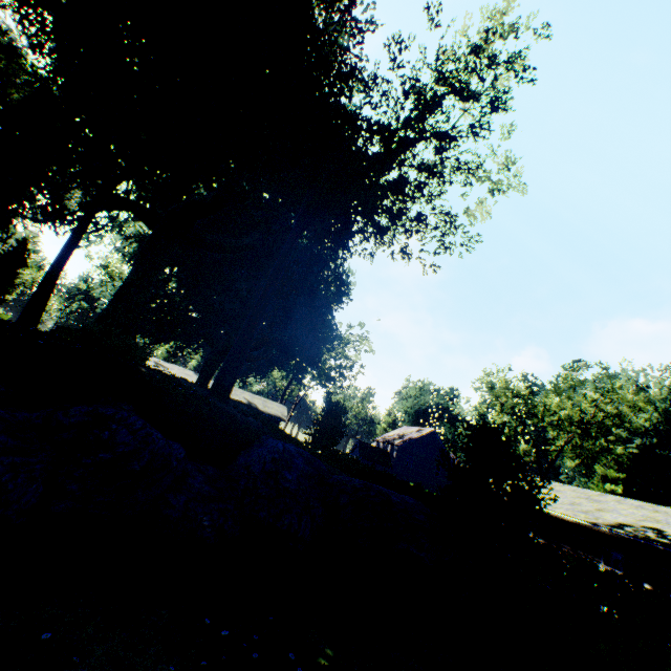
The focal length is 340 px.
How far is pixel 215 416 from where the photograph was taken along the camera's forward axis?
10094 millimetres

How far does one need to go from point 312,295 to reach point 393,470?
33364 millimetres

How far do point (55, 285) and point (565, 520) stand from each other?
31157mm

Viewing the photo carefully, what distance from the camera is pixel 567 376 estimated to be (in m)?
37.4

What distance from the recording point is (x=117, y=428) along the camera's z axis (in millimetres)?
6590

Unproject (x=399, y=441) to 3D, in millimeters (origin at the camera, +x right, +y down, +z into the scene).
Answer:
(10288, 16979, 53531)

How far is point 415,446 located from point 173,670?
5336 cm

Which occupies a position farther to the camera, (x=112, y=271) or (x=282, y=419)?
(x=112, y=271)

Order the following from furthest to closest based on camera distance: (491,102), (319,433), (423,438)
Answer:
(423,438)
(319,433)
(491,102)

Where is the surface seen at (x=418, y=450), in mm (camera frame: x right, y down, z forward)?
(13237, 18232, 53281)

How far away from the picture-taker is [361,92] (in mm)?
17484

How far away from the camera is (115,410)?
705cm

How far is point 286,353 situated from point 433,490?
3294cm

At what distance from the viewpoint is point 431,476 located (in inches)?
2082

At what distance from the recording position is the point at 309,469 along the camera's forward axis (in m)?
10.3

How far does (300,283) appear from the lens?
30.7m

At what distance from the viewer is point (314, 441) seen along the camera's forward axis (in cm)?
3384

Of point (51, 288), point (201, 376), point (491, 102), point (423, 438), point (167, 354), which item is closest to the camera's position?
point (491, 102)

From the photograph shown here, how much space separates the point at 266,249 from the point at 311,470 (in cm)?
2582

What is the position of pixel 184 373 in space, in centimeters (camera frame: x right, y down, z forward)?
(-2107, 532, 4666)

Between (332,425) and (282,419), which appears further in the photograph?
(282,419)

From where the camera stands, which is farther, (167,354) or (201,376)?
(167,354)

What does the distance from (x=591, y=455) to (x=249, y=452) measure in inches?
2983
